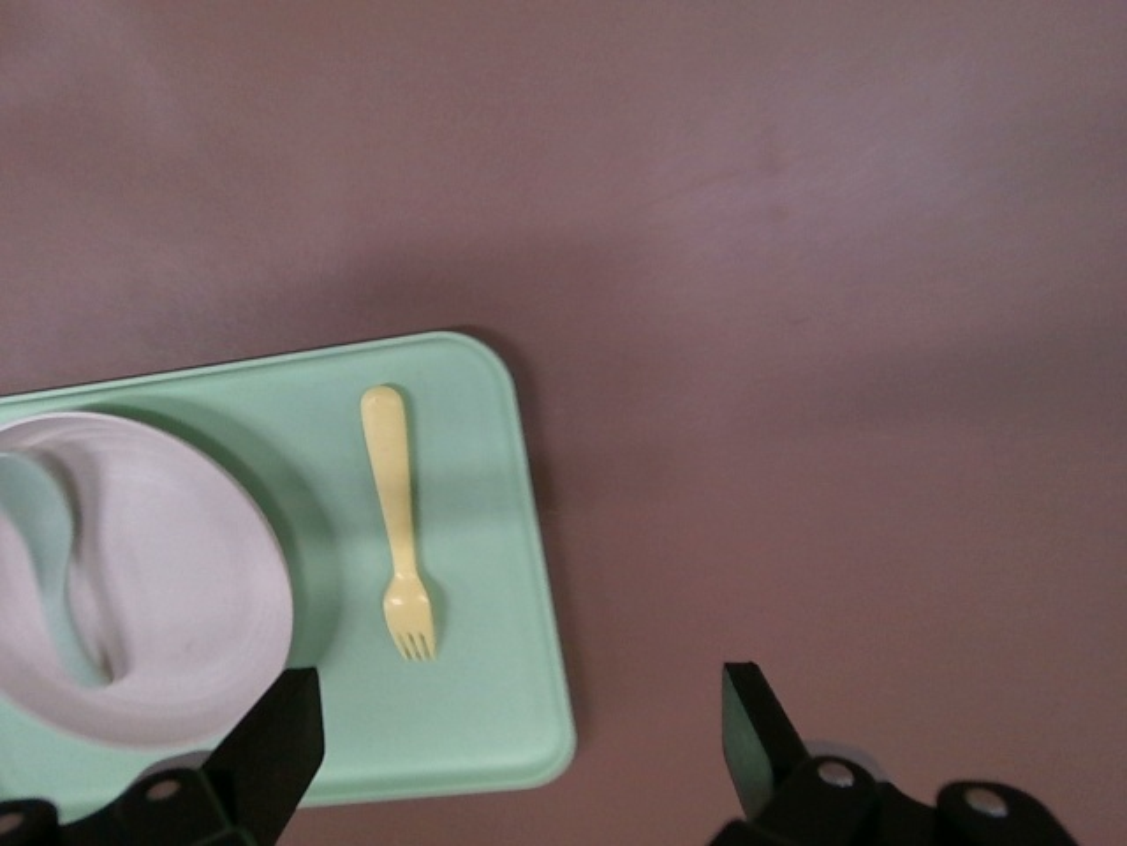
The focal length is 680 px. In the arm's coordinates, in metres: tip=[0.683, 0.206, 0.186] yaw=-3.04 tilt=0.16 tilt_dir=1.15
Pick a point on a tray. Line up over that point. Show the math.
Tray: pixel (485, 529)
Spot straight below the gripper: (573, 446)
Gap right in the image ~ -0.047 m
Gap up in the image ~ -0.045 m
Image right, in the arm's axes = (cos(yaw), sin(yaw)) = (cos(-3.04), sin(-3.04)) = (-0.995, -0.101)
Image up, in the arm's axes = (-sin(yaw), cos(yaw)) = (0.101, -0.995)
Move = gap right * image right + gap up * image up = -0.047 * (-0.995, -0.101) + (-0.045) * (0.101, -0.995) = (0.042, 0.050) m
Goal = tip + move = (0.683, 0.206) + (0.042, 0.050) = (0.725, 0.256) m
Length of the move = sqrt(0.042**2 + 0.050**2) = 0.065 m
Lined up before moving (within 0.02 m)? 0.065 >= 0.02, so no
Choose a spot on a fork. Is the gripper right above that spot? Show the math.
Fork: pixel (402, 538)
Spot straight below the gripper: (573, 446)
Gap right in the image ~ -0.092 m
Gap up in the image ~ -0.051 m
Image right, in the arm's axes = (cos(yaw), sin(yaw)) = (cos(-3.04), sin(-3.04)) = (-0.995, -0.101)
Image up, in the arm's axes = (-sin(yaw), cos(yaw)) = (0.101, -0.995)
Move = gap right * image right + gap up * image up = -0.092 * (-0.995, -0.101) + (-0.051) * (0.101, -0.995) = (0.086, 0.060) m
Goal = tip + move = (0.683, 0.206) + (0.086, 0.060) = (0.769, 0.266) m
Length of the move = sqrt(0.086**2 + 0.060**2) = 0.105 m
Lined up (within 0.02 m)? 0.105 >= 0.02, so no
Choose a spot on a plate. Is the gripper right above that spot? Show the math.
Plate: pixel (159, 582)
Spot straight below the gripper: (573, 446)
Gap right in the image ~ -0.232 m
Gap up in the image ~ -0.079 m
Image right, in the arm's axes = (cos(yaw), sin(yaw)) = (cos(-3.04), sin(-3.04)) = (-0.995, -0.101)
Image up, in the arm's axes = (-sin(yaw), cos(yaw)) = (0.101, -0.995)
Move = gap right * image right + gap up * image up = -0.232 * (-0.995, -0.101) + (-0.079) * (0.101, -0.995) = (0.223, 0.102) m
Goal = tip + move = (0.683, 0.206) + (0.223, 0.102) = (0.906, 0.308) m
Length of the move = sqrt(0.223**2 + 0.102**2) = 0.245 m
Lined up (within 0.02 m)? 0.245 >= 0.02, so no
